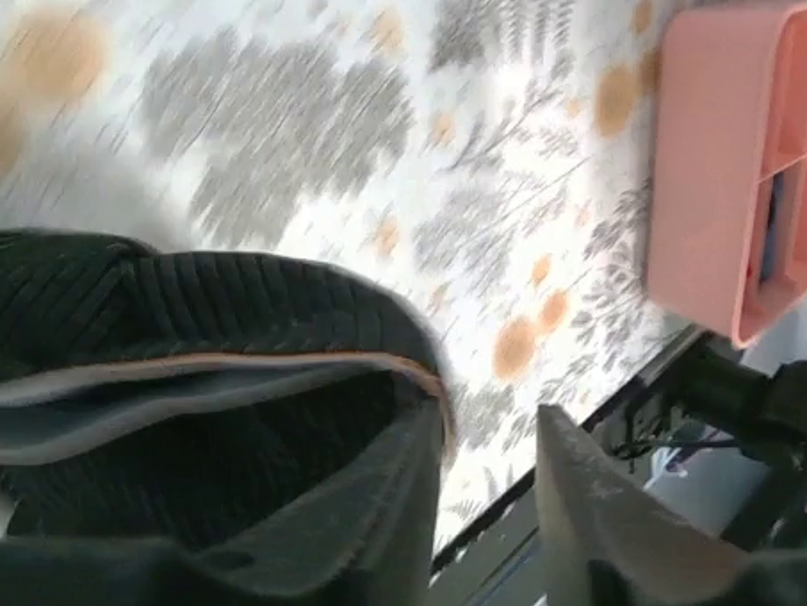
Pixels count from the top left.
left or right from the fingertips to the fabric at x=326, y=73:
left
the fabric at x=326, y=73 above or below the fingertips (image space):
above
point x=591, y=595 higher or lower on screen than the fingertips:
lower
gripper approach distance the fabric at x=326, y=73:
21.3 centimetres
